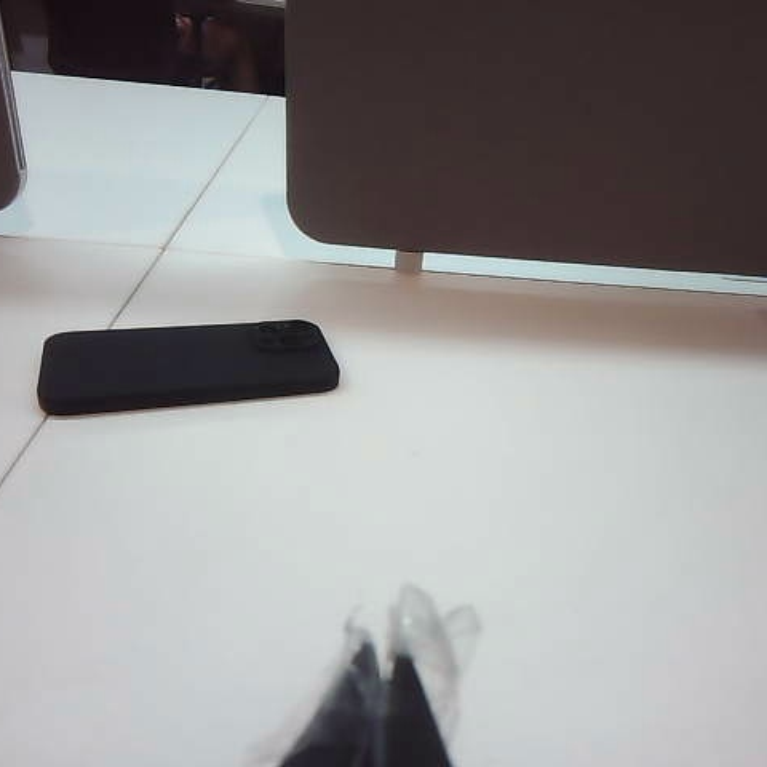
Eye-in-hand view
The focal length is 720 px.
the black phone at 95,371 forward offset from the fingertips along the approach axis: 29 centimeters
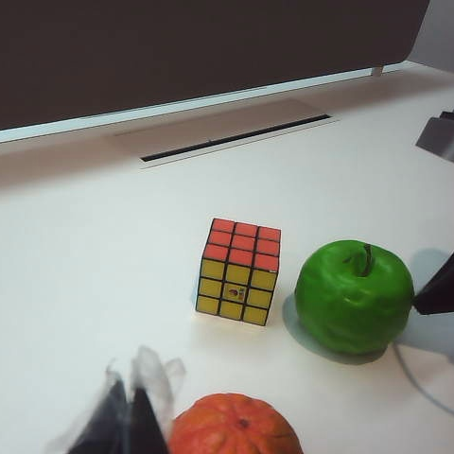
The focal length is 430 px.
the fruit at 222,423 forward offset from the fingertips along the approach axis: 7 centimeters
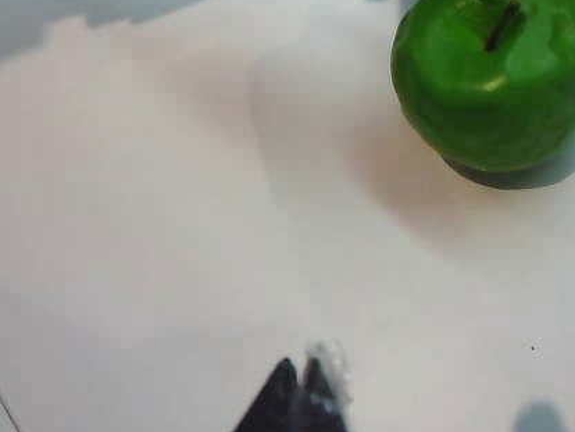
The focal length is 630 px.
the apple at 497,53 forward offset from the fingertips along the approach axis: 14 centimeters
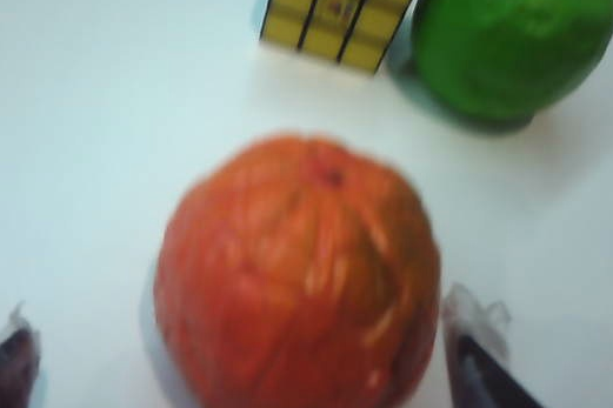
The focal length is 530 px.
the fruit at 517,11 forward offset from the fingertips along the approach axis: 13 centimeters
